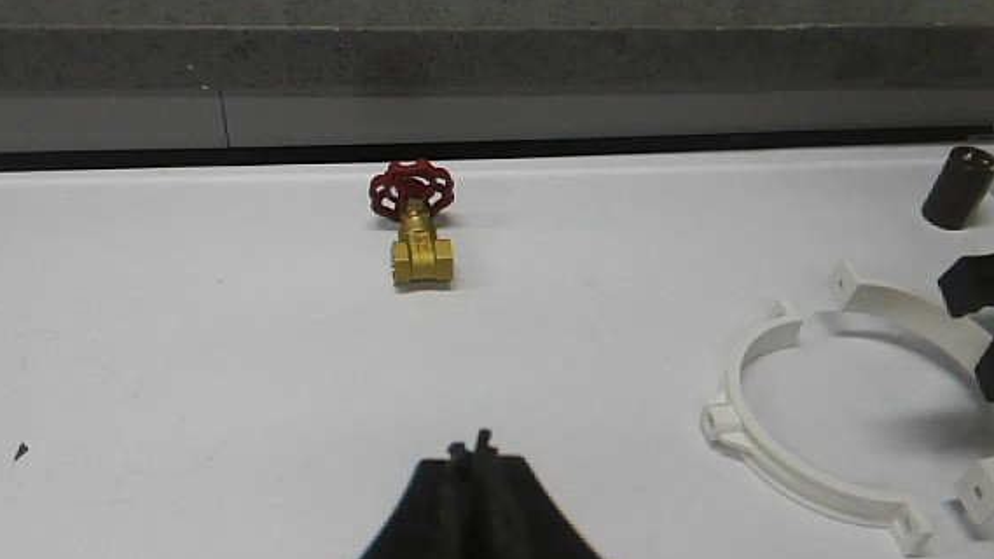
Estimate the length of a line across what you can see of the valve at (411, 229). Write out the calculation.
Actual span ≈ 7.4 cm
Opposite edges: (411, 161), (411, 282)
Span in pixels = 282 - 161 = 121 px
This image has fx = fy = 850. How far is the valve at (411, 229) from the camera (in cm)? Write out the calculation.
Depth = focal length * actual span / span in pixels = 850 * 7.4 / 121 = 52.0 cm
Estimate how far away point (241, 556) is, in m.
0.364
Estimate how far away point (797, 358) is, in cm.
47.2
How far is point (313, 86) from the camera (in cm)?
54.5
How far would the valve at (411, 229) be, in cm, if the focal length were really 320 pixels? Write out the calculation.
Depth = focal length * actual span / span in pixels = 320 * 7.4 / 121 = 19.6 cm
